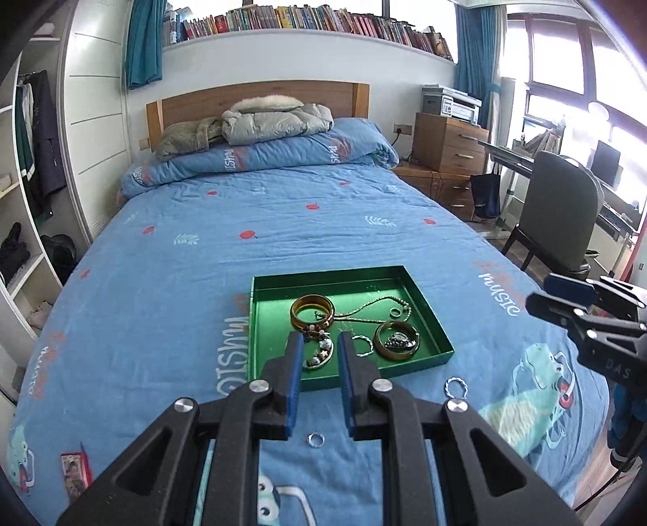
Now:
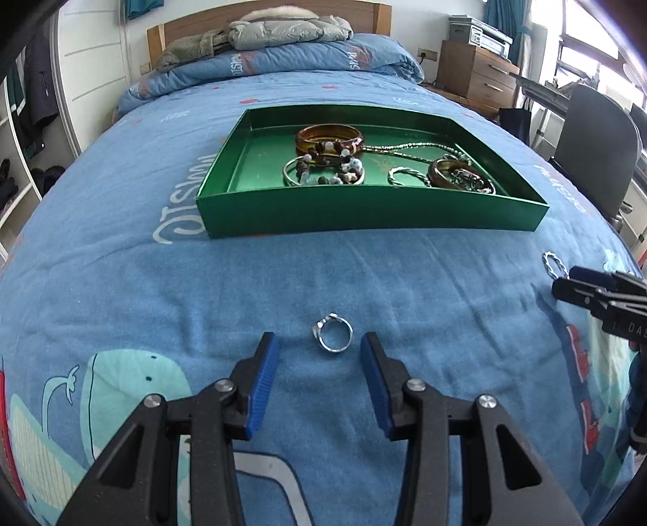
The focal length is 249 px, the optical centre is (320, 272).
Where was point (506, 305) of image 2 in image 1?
hidden
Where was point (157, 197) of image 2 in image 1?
[206, 357]
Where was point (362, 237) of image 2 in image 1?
[329, 394]
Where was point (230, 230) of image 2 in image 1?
hidden
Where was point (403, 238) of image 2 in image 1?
hidden
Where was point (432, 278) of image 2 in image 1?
hidden
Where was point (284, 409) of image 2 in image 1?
[298, 469]
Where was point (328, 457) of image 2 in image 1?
[316, 486]
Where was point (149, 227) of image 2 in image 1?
[210, 382]
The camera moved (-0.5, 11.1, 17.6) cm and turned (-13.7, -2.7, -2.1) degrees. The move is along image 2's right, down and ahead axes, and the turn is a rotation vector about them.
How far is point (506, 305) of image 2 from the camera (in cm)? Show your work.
Match in image 1: hidden, so can't triangulate
Depth by eye ≈ 13.0 cm
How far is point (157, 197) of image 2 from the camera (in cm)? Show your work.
Match in image 1: (206, 357)
Lens distortion: too large to triangulate
Depth by eye ≈ 19.6 cm
